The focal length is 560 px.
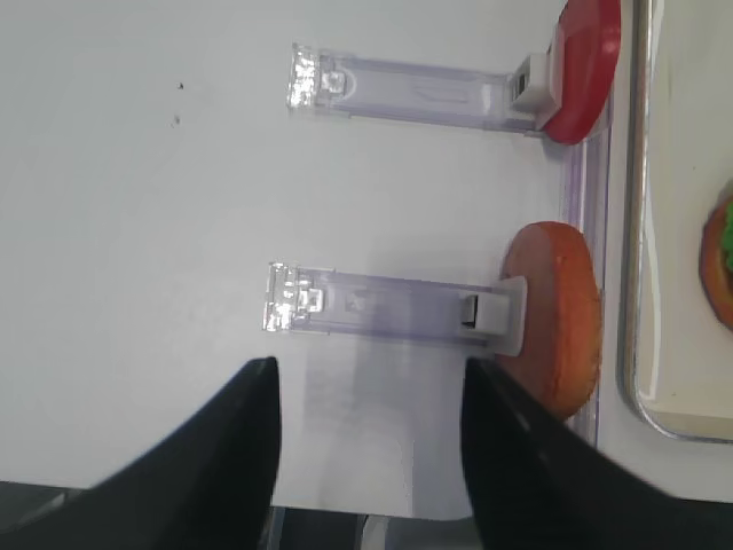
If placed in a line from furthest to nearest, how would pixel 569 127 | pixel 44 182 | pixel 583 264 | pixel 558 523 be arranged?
1. pixel 44 182
2. pixel 569 127
3. pixel 583 264
4. pixel 558 523

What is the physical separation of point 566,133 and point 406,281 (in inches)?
4.55

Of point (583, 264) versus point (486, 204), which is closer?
point (583, 264)

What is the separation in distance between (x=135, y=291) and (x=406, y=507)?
7.39 inches

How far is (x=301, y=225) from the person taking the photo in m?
0.318

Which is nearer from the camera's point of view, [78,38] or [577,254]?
[577,254]

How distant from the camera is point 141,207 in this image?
1.032 ft

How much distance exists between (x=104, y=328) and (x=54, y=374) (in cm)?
3.5

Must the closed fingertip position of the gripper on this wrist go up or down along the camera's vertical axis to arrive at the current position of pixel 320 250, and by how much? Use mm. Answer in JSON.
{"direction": "up", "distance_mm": 28}

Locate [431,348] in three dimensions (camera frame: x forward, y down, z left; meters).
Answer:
(0.314, 0.055, -0.035)

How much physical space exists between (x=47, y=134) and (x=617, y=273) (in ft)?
1.090

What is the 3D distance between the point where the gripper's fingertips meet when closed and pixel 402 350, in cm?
19.5

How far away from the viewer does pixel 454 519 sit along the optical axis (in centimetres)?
30.7

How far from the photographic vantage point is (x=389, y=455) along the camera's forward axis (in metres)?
0.306

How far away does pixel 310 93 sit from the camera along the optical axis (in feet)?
1.076

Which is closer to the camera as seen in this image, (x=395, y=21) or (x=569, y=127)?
(x=569, y=127)

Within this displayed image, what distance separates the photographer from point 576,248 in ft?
0.769

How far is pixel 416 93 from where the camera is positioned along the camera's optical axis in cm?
33.2

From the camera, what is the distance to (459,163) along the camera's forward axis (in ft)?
1.076

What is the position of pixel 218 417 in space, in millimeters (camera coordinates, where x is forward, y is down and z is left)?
(90, 27, 24)

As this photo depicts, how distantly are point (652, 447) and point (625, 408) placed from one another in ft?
0.083

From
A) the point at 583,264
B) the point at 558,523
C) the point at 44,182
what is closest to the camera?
the point at 558,523

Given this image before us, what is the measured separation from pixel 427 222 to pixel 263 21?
153mm

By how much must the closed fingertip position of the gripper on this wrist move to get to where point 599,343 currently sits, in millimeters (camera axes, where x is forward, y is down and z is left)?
(102, 9, -91)

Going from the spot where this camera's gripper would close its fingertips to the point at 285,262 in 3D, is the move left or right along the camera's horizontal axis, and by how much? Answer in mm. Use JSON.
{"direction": "left", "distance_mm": 47}

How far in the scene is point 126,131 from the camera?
0.319m

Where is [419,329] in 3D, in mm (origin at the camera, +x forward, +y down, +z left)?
(315, 44, -29)
